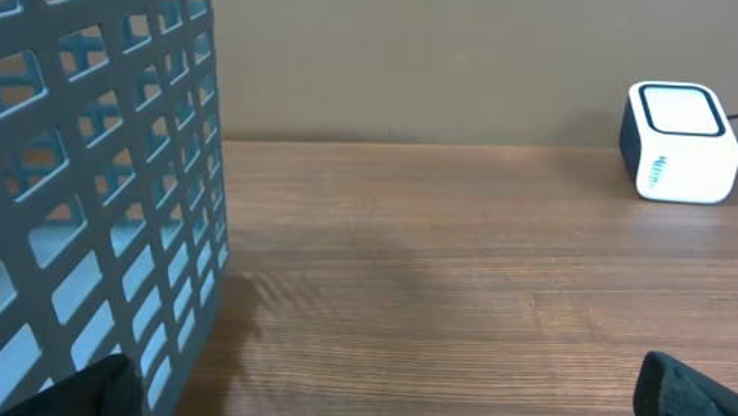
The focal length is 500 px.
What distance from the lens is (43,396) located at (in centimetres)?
7.6

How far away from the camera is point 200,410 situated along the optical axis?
296 millimetres

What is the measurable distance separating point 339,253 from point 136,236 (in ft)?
0.77

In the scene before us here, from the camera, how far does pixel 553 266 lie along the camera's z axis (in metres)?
0.40

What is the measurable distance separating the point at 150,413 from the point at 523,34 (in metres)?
0.52

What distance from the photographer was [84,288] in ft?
0.60

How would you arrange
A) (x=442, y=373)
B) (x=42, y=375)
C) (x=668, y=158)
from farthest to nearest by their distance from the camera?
1. (x=668, y=158)
2. (x=442, y=373)
3. (x=42, y=375)

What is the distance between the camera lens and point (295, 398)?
11.89 inches

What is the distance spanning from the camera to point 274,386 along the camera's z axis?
0.31 metres

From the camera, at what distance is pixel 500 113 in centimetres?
61.2

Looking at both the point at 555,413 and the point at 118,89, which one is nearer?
the point at 118,89

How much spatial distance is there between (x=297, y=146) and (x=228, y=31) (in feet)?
0.52

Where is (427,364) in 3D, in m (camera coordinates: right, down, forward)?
(0.038, 0.101, 0.320)

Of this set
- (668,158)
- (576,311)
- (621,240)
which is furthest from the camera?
(668,158)

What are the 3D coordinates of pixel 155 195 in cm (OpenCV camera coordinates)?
(-10.2, -0.6, 24.0)

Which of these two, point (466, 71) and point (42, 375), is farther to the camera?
point (466, 71)

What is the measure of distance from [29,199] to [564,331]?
31.8 centimetres

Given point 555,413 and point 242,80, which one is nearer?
point 555,413

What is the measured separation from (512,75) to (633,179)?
0.18 metres

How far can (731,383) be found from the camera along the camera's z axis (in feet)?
0.97

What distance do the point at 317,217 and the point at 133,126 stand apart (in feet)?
0.94

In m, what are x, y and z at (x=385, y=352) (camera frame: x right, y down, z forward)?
(0.012, 0.096, 0.330)

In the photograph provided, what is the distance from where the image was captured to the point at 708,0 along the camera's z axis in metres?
0.52
